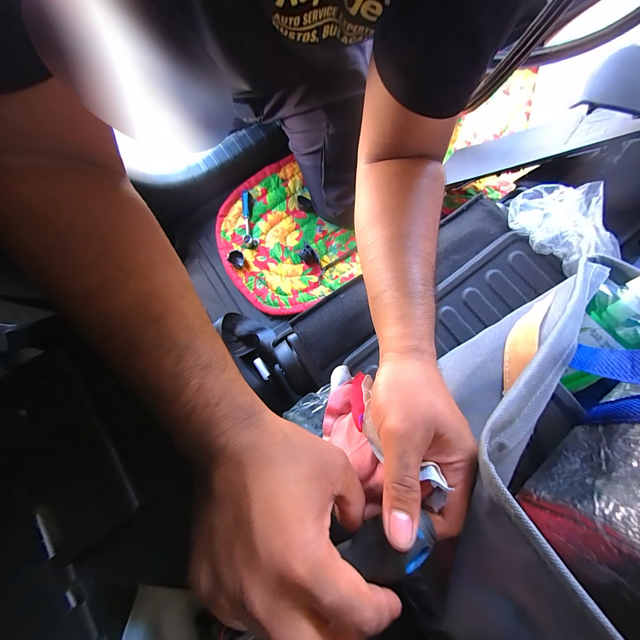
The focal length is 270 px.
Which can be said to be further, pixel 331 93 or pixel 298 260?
pixel 298 260

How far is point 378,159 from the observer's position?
11.81 inches

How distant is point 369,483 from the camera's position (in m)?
0.204

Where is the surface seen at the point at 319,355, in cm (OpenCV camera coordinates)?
(0.0, 5.3, 40.2)

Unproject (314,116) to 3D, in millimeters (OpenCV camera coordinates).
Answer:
(-9, -353, 468)

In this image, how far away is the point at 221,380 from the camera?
0.177 metres

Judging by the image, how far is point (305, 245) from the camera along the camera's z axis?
0.605m

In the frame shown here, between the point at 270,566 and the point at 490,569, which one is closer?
the point at 270,566

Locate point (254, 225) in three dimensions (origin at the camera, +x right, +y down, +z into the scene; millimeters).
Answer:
(-156, -227, 645)

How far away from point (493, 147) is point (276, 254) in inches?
20.82

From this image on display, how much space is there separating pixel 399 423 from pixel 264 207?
0.615 metres

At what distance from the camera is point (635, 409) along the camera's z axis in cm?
17.5

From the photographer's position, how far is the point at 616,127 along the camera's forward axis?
397mm

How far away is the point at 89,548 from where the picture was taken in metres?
0.179

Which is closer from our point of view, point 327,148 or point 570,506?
point 570,506

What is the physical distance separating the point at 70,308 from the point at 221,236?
0.505 metres

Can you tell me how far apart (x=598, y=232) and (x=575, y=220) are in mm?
34

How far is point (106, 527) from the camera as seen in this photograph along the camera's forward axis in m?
0.182

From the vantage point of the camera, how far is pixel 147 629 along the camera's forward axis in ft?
0.669

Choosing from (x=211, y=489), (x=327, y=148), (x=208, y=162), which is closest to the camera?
(x=211, y=489)

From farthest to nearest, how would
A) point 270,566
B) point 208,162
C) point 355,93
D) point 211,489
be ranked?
1. point 208,162
2. point 355,93
3. point 211,489
4. point 270,566

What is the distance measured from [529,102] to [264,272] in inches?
33.22

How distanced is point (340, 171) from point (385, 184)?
252 millimetres
